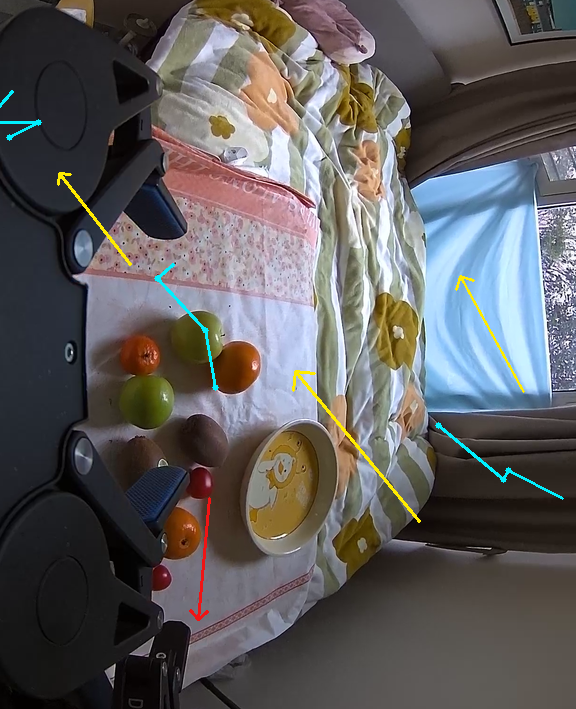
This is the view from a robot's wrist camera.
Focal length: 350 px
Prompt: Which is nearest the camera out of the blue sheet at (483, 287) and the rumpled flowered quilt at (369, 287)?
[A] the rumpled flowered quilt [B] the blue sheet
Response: A

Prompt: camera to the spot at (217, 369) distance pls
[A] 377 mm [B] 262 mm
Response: A

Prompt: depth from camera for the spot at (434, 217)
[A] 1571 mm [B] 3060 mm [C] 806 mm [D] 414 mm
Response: A

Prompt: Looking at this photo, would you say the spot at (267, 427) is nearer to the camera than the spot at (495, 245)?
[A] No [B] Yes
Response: B

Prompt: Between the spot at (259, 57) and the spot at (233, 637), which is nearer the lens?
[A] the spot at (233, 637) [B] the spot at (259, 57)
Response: A

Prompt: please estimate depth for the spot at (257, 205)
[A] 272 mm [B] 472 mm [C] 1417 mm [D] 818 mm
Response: B

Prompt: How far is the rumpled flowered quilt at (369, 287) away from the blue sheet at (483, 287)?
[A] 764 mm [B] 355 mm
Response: A

